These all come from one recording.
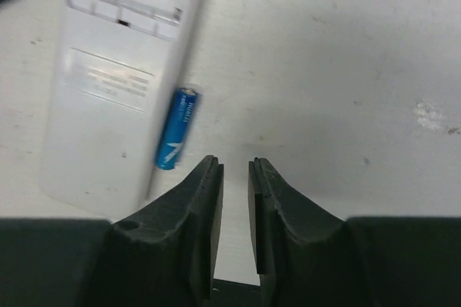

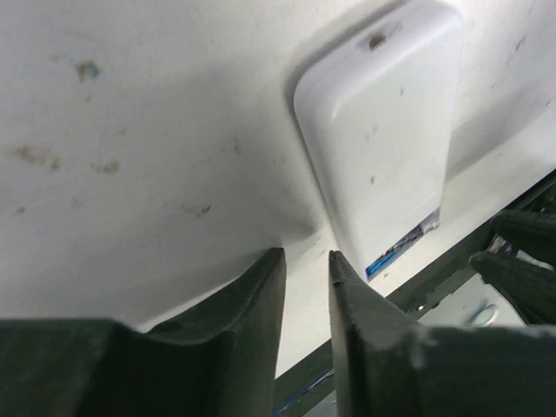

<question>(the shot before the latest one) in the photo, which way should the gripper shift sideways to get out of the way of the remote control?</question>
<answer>right</answer>
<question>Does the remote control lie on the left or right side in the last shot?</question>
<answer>right</answer>
